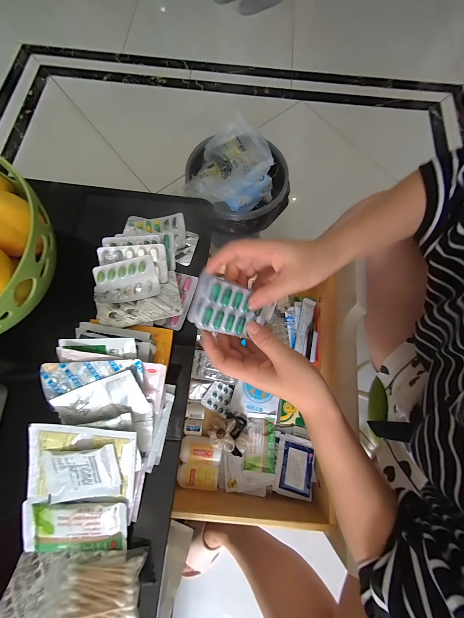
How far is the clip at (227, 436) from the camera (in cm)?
41.5
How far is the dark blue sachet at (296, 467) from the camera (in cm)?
40.9
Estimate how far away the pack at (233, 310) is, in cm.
25.2
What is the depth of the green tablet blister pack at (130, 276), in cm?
29.3
